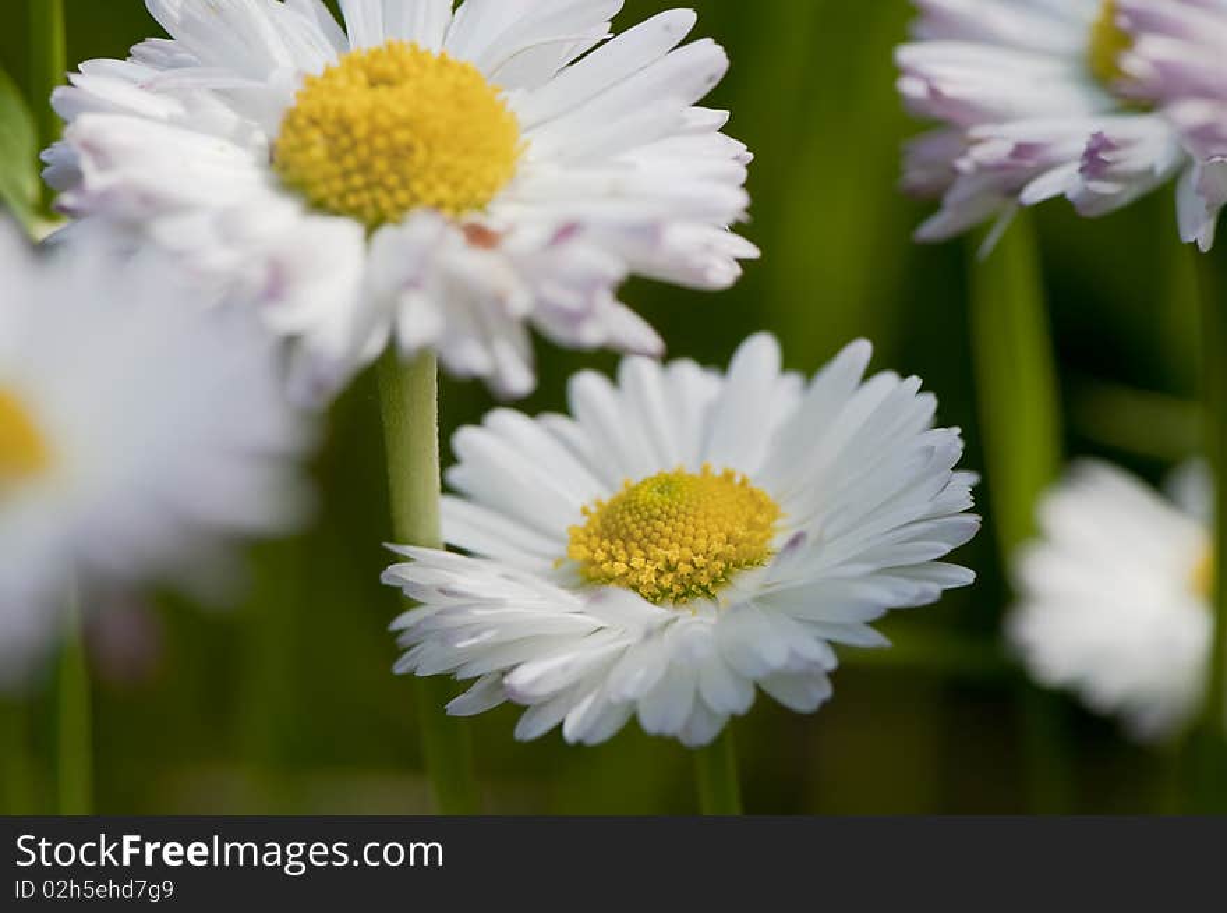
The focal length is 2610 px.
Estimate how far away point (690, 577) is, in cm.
10.0
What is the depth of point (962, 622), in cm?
16.7
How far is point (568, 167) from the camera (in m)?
0.092
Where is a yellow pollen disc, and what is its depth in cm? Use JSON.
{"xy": [396, 135], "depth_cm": 9.0}
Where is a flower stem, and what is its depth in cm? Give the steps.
Location: (1021, 450)
Edge pixels: (1012, 225), (1046, 810)
Apparent size = √((1046 − 1012)² + (810 − 225)²) = 586 px
Actual size ≈ 3.2 cm
Depth = focal length × actual size / apparent size = 2610 × 3.2 / 586 = 14.3 cm
